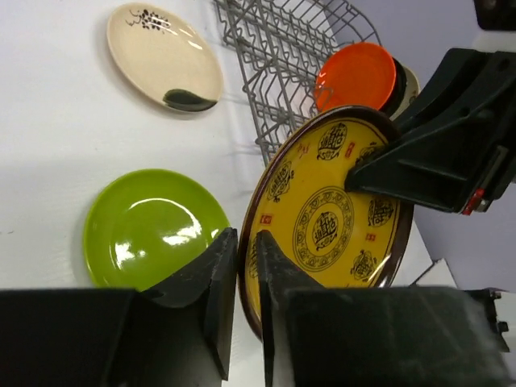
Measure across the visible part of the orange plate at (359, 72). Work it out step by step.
True size ≈ 14.1 cm
Opposite edges: (318, 77), (395, 75)
Apparent size = √((395 - 318)² + (77 - 75)²) = 77 px
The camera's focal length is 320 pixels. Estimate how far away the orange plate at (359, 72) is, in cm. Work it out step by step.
Depth = focal length × true size / apparent size = 320 × 14.1 / 77 = 58.6 cm
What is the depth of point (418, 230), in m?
0.729
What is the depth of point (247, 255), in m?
0.149
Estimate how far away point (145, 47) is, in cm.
37.2
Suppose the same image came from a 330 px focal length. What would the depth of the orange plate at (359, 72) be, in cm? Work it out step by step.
Depth = focal length × true size / apparent size = 330 × 14.1 / 77 = 60.4 cm
